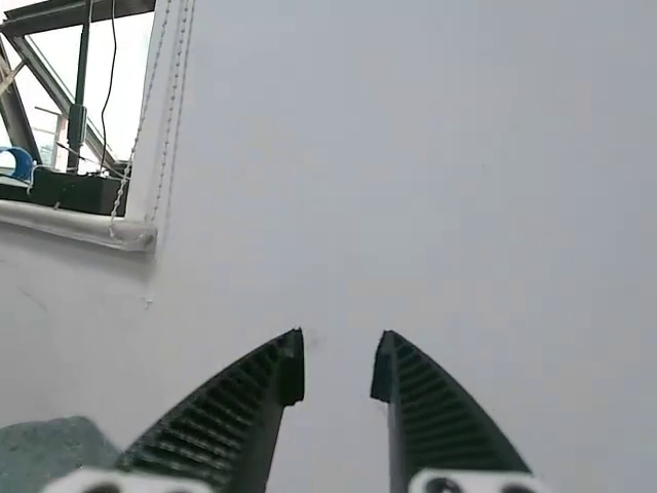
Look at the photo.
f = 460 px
From the plain white wall near (411,154) to pixel (319,140) it is 0.095 meters.
The plain white wall near (411,154) appears at a camera distance of 0.392 meters.
Measured from the camera, pixel (294,229) is 0.451 meters away.
Pixel (148,272) appears at a camera distance of 0.550 meters.
Looking through the camera, pixel (249,51) is about 0.487 meters away.
The distance between the camera and pixel (319,140) comes out to 0.441 meters.
Pixel (225,134) appears at a camera distance of 0.503 meters.
